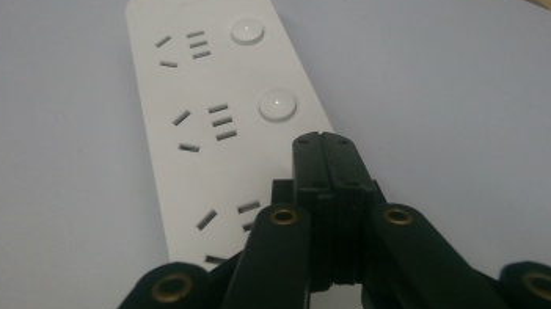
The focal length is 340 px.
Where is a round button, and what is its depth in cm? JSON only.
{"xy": [278, 104], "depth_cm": 13.3}
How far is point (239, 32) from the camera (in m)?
0.15
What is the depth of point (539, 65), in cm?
18.6
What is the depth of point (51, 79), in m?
0.18
